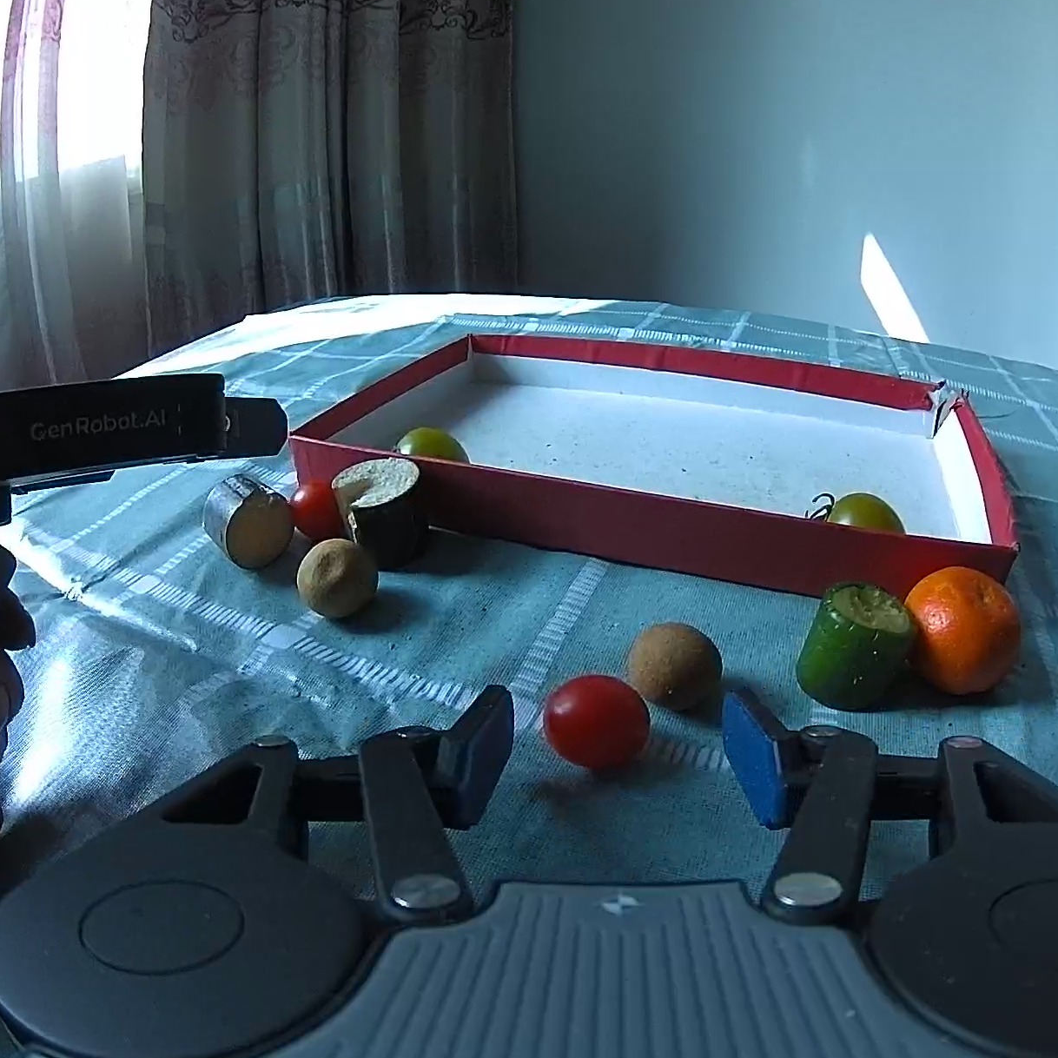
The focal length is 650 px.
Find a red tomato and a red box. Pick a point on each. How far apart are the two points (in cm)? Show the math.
Red tomato: at (592, 717), depth: about 15.3 cm
Red box: at (684, 411), depth: about 37.4 cm
Gap in the image plane: about 12.8 cm
Depth gap = 37.4 - 15.3 = 22.1 cm
Distance = sqrt(gap in the image plane^2 + depth gap^2) = sqrt(12.8^2 + 22.1^2) = 25.5 cm
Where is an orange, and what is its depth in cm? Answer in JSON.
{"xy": [964, 615], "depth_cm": 17.6}
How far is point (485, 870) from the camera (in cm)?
13.5
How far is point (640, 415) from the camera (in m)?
0.367
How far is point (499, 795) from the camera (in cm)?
15.5
